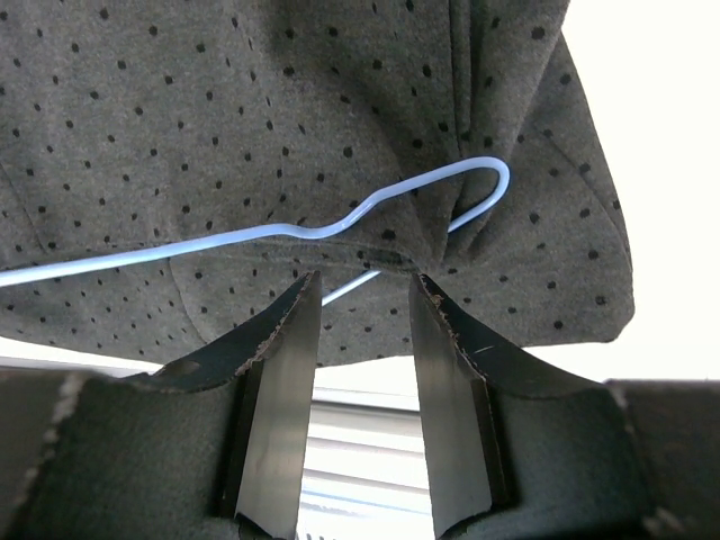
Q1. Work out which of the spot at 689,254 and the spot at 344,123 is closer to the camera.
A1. The spot at 344,123, it seems.

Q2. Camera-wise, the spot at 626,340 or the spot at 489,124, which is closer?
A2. The spot at 489,124, by the look of it.

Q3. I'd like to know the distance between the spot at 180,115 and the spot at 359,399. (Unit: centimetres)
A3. Somewhere around 20.3 centimetres.

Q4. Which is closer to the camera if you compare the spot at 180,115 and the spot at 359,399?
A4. It's the spot at 180,115.

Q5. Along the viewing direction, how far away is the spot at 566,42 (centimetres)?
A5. It's 17.2 centimetres away.

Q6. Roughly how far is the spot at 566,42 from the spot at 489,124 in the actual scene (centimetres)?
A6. About 4.6 centimetres apart.

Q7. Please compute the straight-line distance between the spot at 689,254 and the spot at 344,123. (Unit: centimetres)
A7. Somewhere around 16.8 centimetres.

